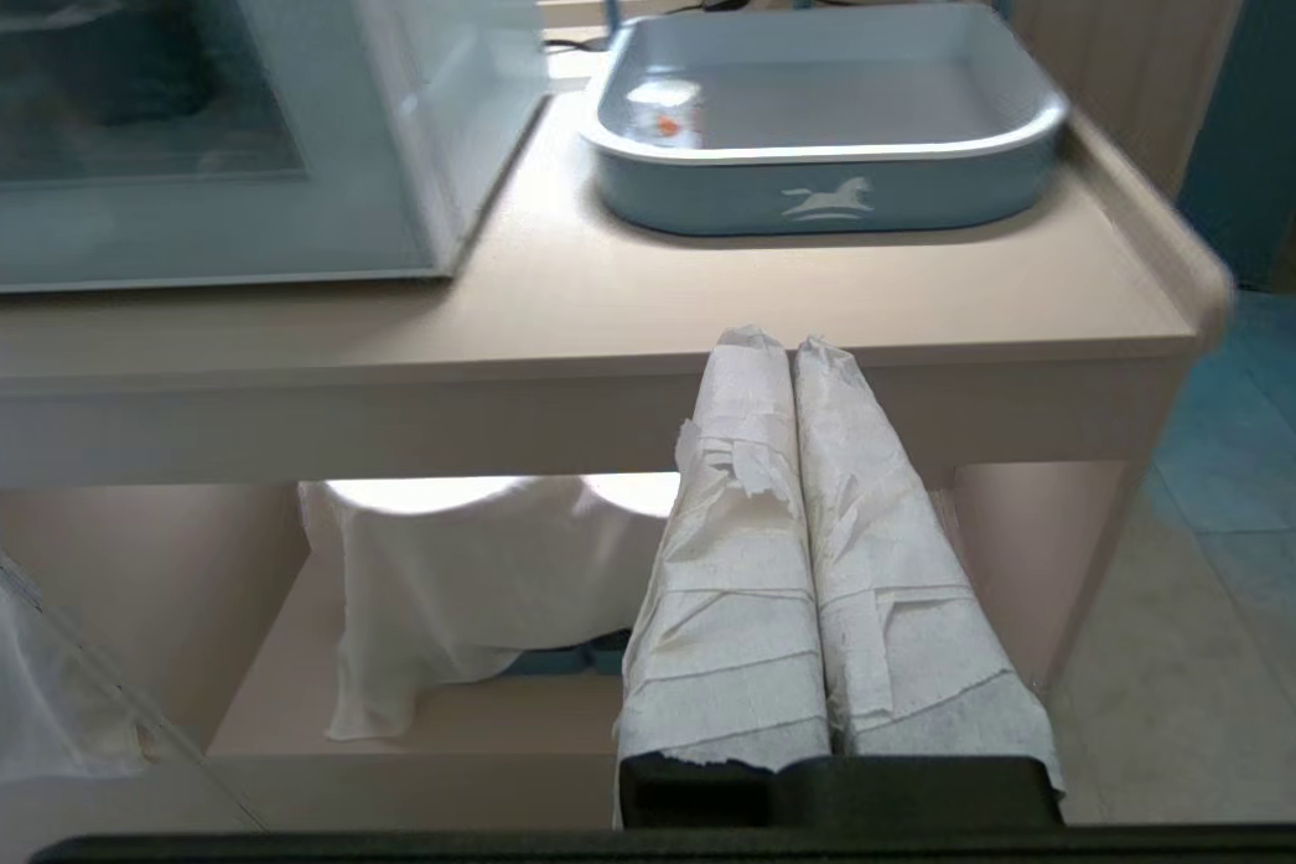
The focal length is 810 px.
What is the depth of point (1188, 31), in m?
0.97
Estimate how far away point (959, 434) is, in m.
0.49
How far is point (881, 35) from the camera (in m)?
0.77
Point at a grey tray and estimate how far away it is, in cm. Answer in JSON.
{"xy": [884, 112], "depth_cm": 69.7}
